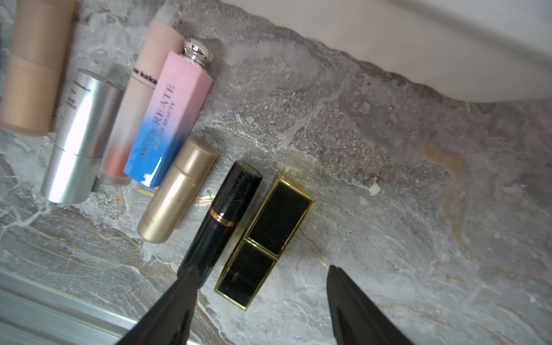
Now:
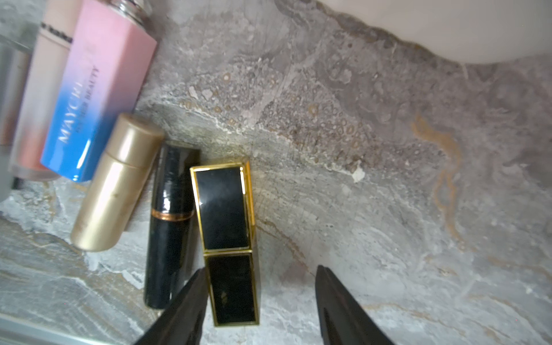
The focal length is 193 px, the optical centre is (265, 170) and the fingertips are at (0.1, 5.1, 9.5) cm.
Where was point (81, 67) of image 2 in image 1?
[161, 101]
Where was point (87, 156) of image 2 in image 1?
[159, 168]
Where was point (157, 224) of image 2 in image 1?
[206, 226]
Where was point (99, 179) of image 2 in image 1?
[166, 186]
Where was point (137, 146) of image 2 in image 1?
[198, 163]
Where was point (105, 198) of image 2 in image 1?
[169, 202]
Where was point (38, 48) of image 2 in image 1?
[129, 86]
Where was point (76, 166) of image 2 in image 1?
[151, 176]
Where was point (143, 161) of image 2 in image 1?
[200, 174]
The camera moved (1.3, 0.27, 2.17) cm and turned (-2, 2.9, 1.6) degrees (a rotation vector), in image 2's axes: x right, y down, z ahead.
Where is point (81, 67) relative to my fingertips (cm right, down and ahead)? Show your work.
Same point in image 1: (161, 101)
Lens distortion: small
Without the rotation = (161, 101) rotated by (2, -2.9, -1.6) degrees = (144, 94)
Disparity in x = 144 − 81 = 63 px
Pixels from centre = 144 − 265 = -121 px
Depth = (focal length × move right − pixels from centre × move ahead) / disparity = (193 × 1.3 − (-121) × 2.17) / 63 = (250.9 − (-262.57)) / 63 = 513.47 / 63 = 8.2 cm
Right of the camera ≈ -7.8 cm
Down from the camera ≈ -4.1 cm
Offset = (right, down, depth) − fingertips = (-7.8, -4.1, 8.2) − (0.1, 5.1, 9.5) = (-7.9, -9.2, -1.3) cm
If I closed now, would that point be between the fingertips? no
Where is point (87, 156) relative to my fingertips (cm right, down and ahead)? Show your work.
Same point in image 1: (159, 168)
Lens distortion: small
Without the rotation = (159, 168) rotated by (2, -2.9, -1.6) degrees = (146, 164)
Disparity in x = 146 − 87 = 59 px
Pixels from centre = 146 − 265 = -119 px
Depth = (focal length × move right − pixels from centre × move ahead) / disparity = (193 × 1.3 − (-119) × 2.17) / 59 = (250.9 − (-258.23)) / 59 = 509.13 / 59 = 8.6 cm
Right of the camera = (x − centre x) × depth / focal length = (87 − 265) × 8.6 / 193 = -7.9 cm
Down from the camera = (y − centre y) × depth / focal length = (156 − 170) × 8.6 / 193 = -0.6 cm
Offset = (right, down, depth) − fingertips = (-7.9, -0.6, 8.6) − (0.1, 5.1, 9.5) = (-8.0, -5.7, -0.9) cm
If I closed now, would that point be between the fingertips? no
